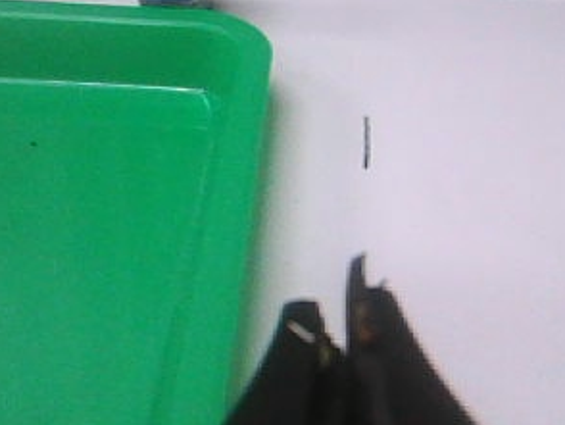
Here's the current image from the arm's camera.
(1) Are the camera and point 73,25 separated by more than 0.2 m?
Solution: Yes
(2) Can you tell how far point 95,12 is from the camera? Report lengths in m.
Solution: 0.415 m
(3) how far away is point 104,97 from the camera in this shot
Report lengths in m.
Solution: 0.417 m
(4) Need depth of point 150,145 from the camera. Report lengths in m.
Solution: 0.390 m
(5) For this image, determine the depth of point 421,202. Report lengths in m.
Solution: 0.368 m
